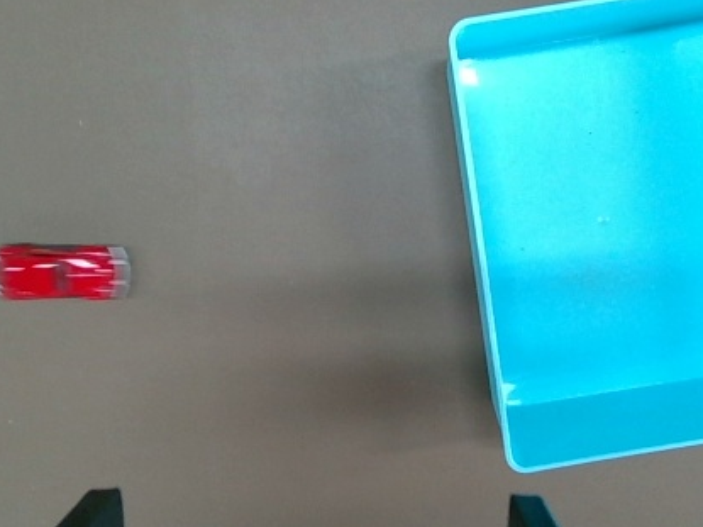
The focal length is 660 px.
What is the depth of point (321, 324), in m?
0.561
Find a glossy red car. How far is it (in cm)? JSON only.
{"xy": [12, 270], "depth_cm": 54.1}
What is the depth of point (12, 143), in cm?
54.1
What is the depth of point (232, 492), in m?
0.584
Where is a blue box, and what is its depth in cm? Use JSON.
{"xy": [644, 163], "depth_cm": 53.7}
